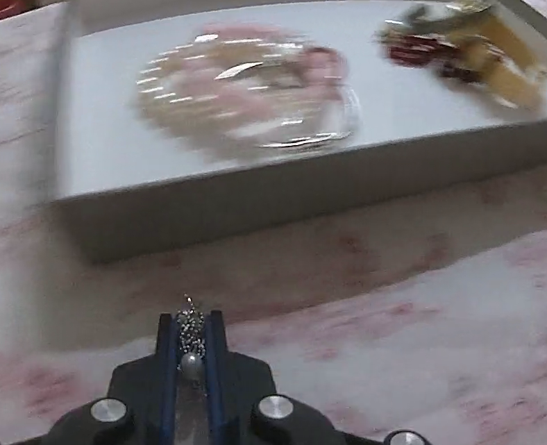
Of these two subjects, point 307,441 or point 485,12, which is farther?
point 485,12

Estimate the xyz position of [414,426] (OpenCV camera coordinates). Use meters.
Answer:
(0.044, 0.059, 0.111)

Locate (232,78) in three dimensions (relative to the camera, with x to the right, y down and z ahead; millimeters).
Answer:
(-17, -65, 185)

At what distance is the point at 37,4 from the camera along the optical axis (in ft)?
4.88

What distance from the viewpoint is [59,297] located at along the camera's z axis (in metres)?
0.13

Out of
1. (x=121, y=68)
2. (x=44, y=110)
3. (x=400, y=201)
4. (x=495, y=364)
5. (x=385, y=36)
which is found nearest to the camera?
(x=495, y=364)

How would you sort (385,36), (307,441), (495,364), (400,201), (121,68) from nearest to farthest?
1. (307,441)
2. (495,364)
3. (400,201)
4. (121,68)
5. (385,36)

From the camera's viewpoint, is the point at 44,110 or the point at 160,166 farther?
the point at 44,110

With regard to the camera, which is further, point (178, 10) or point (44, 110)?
point (178, 10)

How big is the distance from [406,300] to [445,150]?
56 millimetres

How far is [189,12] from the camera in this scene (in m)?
0.26

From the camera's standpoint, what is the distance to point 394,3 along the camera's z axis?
11.28 inches

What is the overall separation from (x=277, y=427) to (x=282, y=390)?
0.140ft

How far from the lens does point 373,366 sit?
122 millimetres

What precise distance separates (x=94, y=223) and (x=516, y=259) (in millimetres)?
156

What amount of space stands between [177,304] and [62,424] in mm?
66

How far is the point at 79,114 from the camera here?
0.18 meters

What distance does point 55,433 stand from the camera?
0.06 m

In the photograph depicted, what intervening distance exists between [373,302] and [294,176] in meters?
0.05

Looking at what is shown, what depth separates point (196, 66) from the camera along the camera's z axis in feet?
0.61

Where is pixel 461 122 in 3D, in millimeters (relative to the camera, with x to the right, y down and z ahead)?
(97, -49, 198)

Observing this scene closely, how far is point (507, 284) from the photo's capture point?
0.14 metres

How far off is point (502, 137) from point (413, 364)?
95 mm
